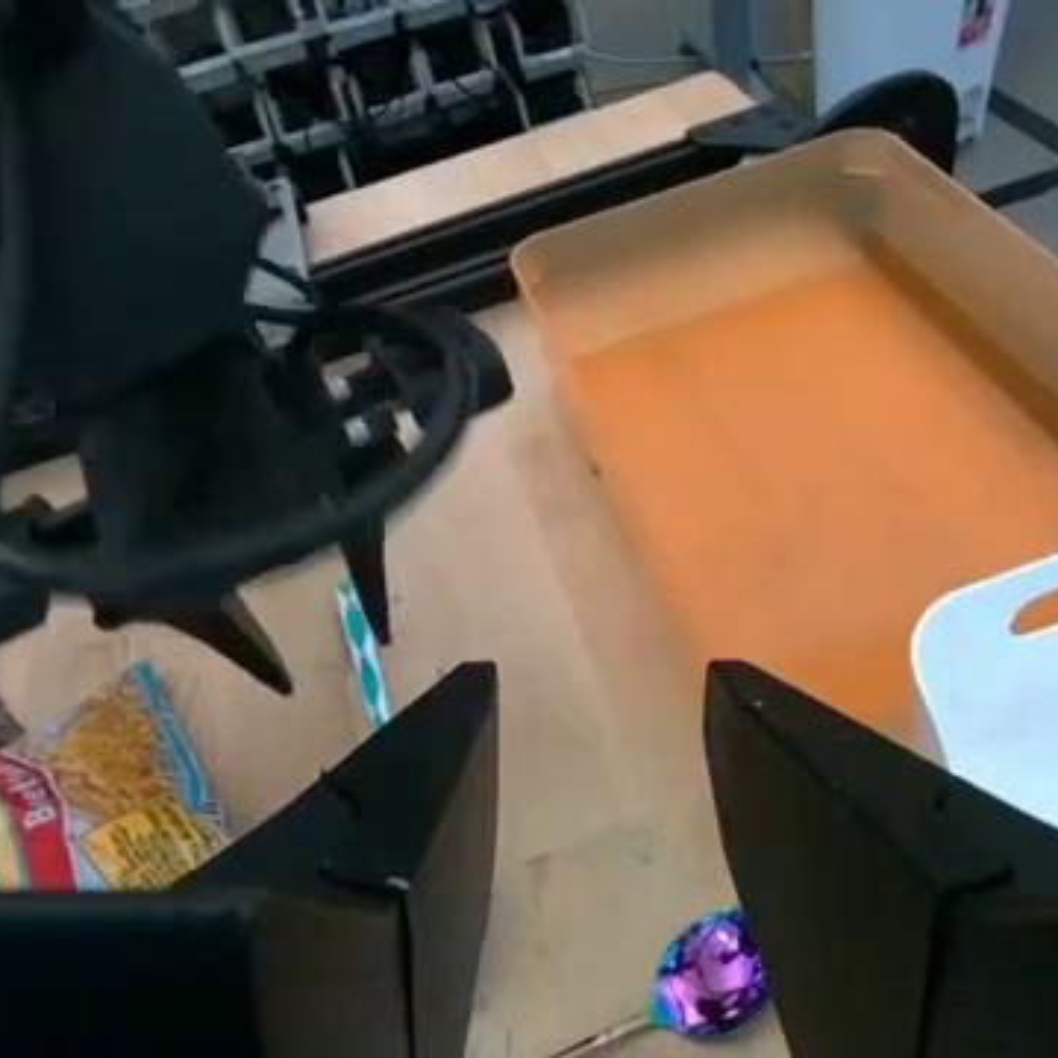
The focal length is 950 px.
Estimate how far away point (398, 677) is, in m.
0.371
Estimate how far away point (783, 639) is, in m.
0.346
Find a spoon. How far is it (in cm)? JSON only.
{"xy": [709, 983], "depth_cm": 26.0}
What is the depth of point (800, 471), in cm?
39.6
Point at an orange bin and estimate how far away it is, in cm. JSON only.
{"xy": [877, 409], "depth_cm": 41.0}
